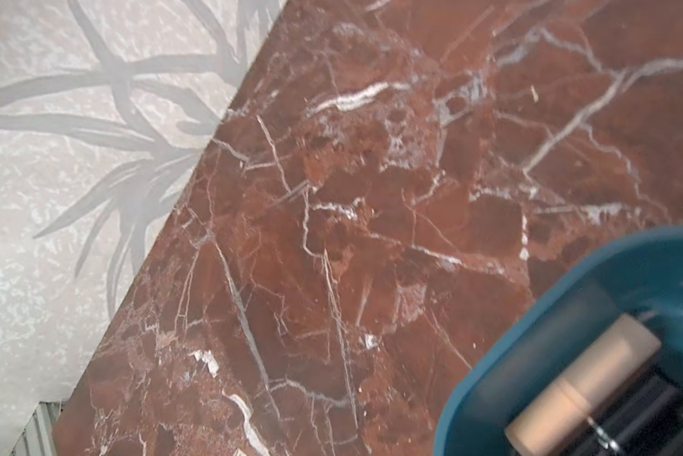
The object referred to as the beige tube at (612,359) is roughly 0.083 m long.
The camera is separated from the beige tube at (612,359) by 0.209 m.
